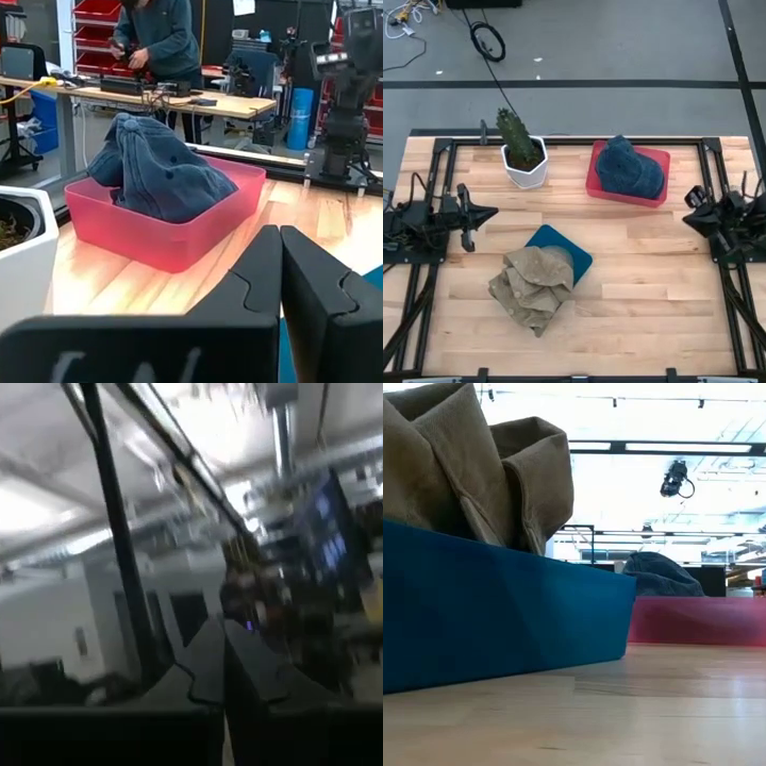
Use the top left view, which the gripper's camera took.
[request] The pink bin at (152, 229) is how far from the blue hat at (158, 172)? I need it in cm.
[reply] 6.7
[request] Longest visible extent of the blue hat at (158, 172)? I need it in cm.
[reply] 16.2
[request] What's the blue hat at (158, 172)'s width? I need it in cm.
[reply] 11.6
[request] Work out how far the person at (158, 40) is from the camera's viewpoint. I need it in cm.
[reply] 256.1
[request] Depth of the blue hat at (158, 172) from the viewer? I need it in cm.
[reply] 43.3
